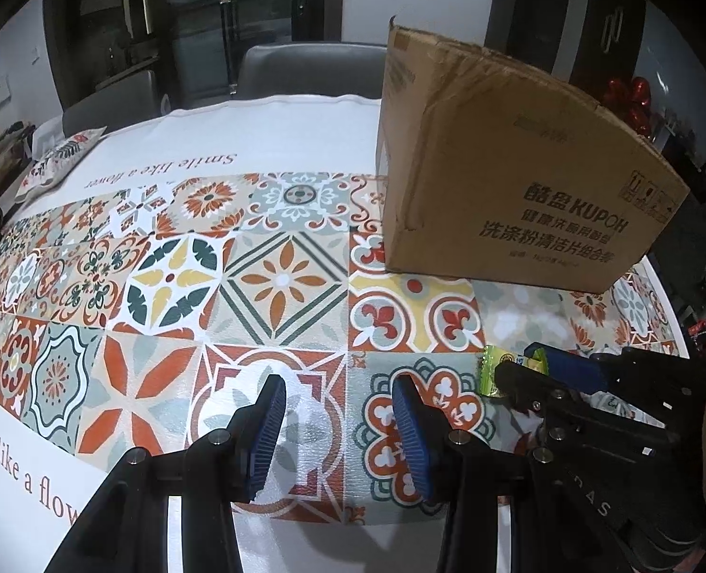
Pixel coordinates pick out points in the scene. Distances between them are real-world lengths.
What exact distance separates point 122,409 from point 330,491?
0.136 m

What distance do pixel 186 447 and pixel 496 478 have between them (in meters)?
0.149

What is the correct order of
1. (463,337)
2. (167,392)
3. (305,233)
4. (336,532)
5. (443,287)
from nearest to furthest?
(336,532)
(167,392)
(463,337)
(443,287)
(305,233)

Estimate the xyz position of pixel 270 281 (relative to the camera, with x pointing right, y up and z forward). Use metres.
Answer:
(-0.056, 0.004, 0.193)

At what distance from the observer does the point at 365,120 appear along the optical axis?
1.246ft

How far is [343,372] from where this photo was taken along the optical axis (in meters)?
0.158

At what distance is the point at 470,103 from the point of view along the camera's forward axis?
0.323 ft

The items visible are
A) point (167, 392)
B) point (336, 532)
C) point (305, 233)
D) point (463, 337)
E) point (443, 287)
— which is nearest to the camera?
point (336, 532)

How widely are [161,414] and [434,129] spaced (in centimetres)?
20.6

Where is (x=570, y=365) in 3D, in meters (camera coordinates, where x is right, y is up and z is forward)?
(0.119, -0.040, 0.122)

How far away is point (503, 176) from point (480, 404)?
127 mm

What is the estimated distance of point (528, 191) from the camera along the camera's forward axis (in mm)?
133

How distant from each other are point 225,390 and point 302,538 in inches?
3.61

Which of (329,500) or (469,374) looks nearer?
(329,500)

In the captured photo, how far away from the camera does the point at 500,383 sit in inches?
5.44

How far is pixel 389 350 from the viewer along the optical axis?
16.8 cm

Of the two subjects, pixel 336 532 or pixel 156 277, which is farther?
pixel 156 277

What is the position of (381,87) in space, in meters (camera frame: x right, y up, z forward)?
(0.058, 0.385, 0.468)

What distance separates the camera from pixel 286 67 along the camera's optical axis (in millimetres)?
442

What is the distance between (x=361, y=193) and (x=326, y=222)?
0.053 m

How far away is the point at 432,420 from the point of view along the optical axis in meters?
0.088

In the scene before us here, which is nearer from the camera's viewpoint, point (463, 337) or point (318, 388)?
point (318, 388)

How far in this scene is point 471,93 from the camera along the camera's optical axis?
95mm
